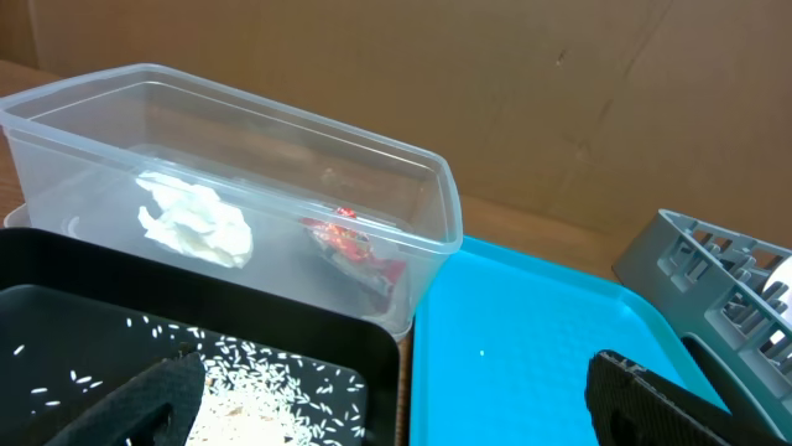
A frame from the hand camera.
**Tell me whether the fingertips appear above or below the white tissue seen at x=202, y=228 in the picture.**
below

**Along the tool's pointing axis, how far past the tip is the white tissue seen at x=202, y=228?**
6.9 inches

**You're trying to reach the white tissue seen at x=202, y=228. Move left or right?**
left

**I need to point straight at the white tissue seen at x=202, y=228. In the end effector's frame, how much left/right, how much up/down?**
left 5.3 inches, then down 2.0 inches

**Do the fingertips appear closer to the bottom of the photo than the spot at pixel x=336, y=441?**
no

